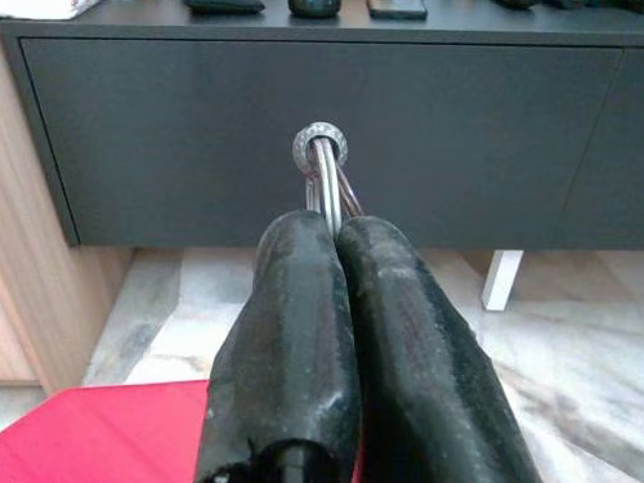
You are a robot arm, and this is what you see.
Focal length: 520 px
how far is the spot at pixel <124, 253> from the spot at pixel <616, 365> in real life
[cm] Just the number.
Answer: 100.4
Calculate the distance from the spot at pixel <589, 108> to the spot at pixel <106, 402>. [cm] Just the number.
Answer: 72.3
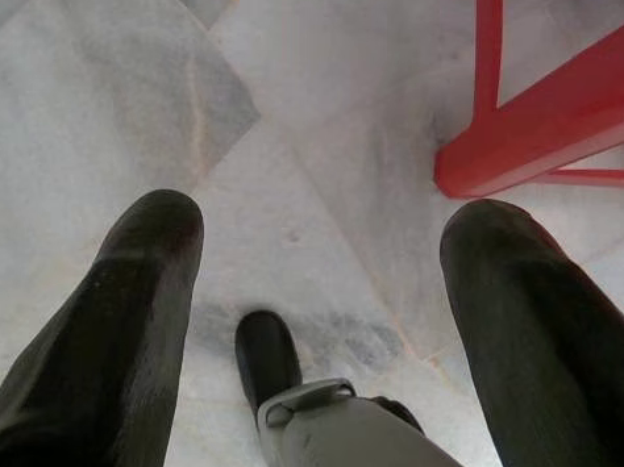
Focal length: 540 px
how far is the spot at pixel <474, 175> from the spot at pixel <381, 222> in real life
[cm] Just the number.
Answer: 13.5
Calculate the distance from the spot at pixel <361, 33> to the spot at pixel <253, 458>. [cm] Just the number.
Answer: 55.2
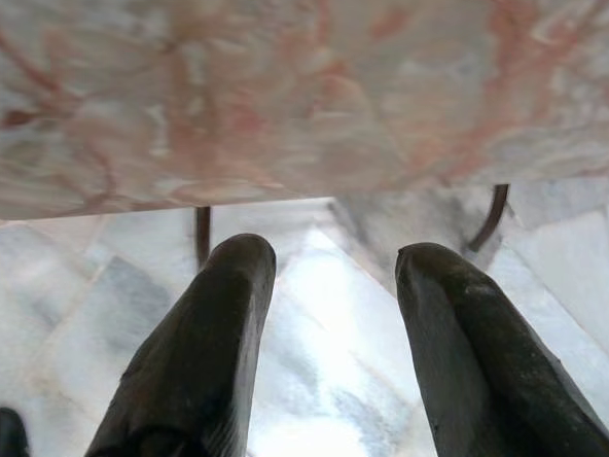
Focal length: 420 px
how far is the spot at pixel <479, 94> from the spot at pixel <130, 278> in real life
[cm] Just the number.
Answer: 59.2
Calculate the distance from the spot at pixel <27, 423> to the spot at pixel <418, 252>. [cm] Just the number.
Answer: 74.0
